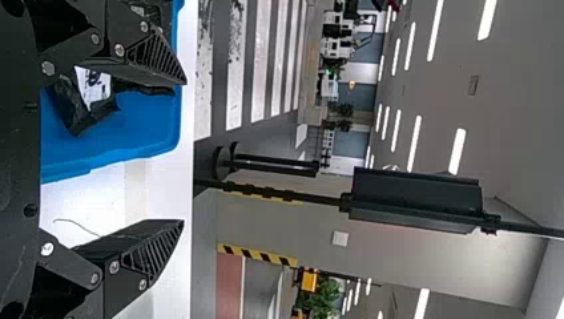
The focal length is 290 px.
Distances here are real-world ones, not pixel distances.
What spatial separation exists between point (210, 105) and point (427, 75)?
5269 mm

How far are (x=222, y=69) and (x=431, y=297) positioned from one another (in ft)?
14.232

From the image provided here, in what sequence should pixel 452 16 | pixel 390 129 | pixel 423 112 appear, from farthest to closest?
pixel 390 129
pixel 423 112
pixel 452 16

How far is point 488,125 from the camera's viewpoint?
332.7 centimetres

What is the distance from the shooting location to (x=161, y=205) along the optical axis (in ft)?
1.770

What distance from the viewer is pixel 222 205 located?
2.739 m

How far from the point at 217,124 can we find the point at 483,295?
2.686 m

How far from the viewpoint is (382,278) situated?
8.321ft

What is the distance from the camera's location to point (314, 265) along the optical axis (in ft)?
8.685

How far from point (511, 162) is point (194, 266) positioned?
3.151m

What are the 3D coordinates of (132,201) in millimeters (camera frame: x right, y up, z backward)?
(-241, -69, -460)

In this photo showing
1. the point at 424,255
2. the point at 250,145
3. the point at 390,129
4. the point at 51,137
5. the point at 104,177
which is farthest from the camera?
the point at 390,129

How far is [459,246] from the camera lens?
235.2 cm

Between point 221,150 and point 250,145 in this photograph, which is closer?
point 221,150

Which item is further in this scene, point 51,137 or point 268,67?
point 268,67

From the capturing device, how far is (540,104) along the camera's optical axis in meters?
2.514

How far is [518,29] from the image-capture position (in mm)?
2998

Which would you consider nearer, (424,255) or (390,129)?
(424,255)

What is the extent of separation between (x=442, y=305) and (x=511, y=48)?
3.307m

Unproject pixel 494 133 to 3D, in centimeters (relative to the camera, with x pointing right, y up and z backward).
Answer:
(237.8, 27.9, -320.1)

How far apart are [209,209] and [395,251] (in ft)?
5.485

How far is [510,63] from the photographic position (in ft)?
10.059

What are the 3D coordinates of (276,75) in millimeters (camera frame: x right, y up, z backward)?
(-94, 1247, -4301)
